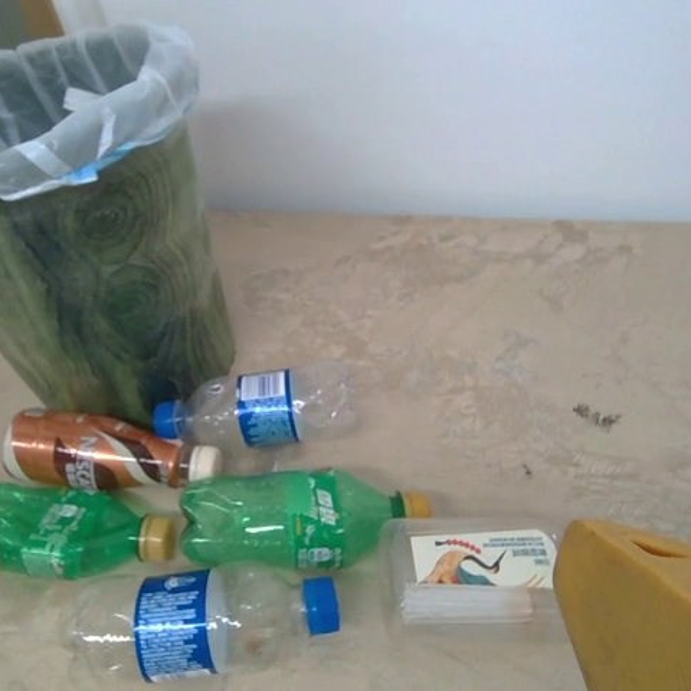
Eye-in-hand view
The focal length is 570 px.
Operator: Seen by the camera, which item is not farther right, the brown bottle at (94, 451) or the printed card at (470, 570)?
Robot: the brown bottle
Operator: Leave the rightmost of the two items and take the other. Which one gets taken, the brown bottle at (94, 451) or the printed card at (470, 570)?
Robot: the brown bottle
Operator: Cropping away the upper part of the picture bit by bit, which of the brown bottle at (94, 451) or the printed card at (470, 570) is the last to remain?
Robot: the printed card
